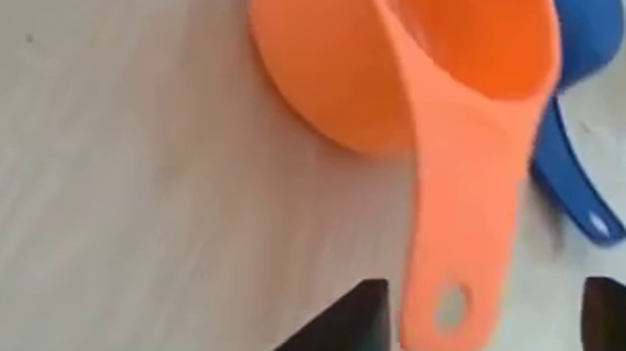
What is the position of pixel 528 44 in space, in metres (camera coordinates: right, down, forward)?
(0.063, -0.039, 0.189)

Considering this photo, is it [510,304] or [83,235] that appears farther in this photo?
[510,304]

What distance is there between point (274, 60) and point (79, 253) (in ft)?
0.224

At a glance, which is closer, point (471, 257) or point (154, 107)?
point (471, 257)

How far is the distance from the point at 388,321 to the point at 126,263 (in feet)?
0.218

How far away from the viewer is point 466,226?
0.453 ft

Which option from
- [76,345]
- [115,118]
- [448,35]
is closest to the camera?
[76,345]

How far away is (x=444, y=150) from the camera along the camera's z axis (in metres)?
0.137

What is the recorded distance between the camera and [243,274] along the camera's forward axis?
16.0 cm

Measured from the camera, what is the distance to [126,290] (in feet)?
0.467

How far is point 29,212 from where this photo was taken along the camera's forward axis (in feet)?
0.450

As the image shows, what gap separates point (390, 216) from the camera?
0.639 feet

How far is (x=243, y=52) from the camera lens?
0.601 ft

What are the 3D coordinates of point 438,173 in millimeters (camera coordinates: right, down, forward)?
(26, 0, 135)

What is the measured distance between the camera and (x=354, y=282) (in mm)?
179

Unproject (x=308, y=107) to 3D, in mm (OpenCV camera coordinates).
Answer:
(0, -18, 176)

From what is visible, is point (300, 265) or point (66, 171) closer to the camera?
point (66, 171)

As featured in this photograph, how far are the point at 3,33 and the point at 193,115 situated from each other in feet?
0.138

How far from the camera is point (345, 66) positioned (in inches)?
6.17

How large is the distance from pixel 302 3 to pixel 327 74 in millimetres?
18

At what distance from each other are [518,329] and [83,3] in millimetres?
158

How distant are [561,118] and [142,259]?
0.190 meters

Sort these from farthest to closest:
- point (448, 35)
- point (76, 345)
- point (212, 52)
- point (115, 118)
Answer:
point (448, 35) > point (212, 52) > point (115, 118) > point (76, 345)
